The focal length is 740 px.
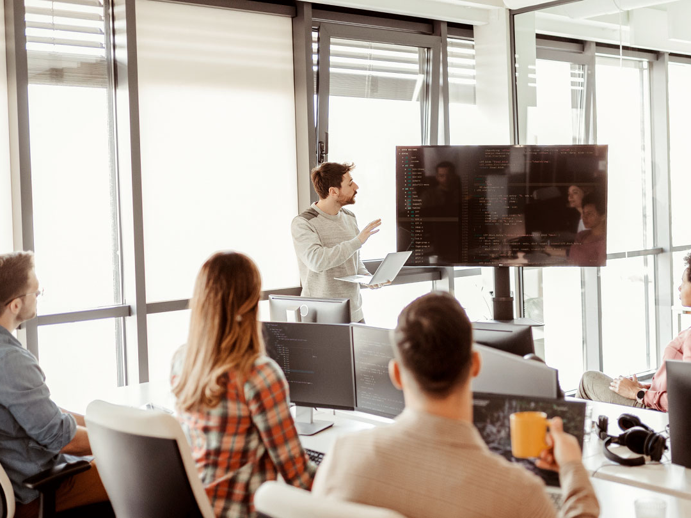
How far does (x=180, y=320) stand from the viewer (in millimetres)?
4472

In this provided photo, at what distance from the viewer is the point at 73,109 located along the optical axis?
4045 millimetres

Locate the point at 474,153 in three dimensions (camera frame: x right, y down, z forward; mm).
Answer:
(756, -616, 4302)

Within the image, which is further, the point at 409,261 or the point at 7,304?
the point at 409,261

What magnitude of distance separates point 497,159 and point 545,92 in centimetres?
127

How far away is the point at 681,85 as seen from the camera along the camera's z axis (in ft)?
14.1

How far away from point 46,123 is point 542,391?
3.05 metres

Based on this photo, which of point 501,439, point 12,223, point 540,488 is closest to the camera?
point 540,488

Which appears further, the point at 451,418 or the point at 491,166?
the point at 491,166

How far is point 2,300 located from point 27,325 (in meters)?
1.30

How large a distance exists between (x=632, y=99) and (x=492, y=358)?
10.3ft

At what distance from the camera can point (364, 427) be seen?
281 centimetres

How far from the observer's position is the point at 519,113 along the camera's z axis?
532 cm

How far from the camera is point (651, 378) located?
478 centimetres

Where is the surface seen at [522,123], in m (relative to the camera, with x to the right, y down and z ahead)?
(1.29, -0.99, 5.33)

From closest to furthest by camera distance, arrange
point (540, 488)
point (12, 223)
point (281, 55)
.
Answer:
1. point (540, 488)
2. point (12, 223)
3. point (281, 55)

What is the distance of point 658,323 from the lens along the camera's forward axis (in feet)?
15.0

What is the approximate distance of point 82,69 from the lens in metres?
4.08

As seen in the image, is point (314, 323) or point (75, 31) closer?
point (314, 323)

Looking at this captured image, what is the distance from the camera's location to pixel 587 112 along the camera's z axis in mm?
4939

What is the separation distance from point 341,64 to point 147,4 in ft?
4.35

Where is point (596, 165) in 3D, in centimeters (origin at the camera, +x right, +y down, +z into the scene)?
(142, -53, 412)

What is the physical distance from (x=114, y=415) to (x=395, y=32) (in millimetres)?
3911
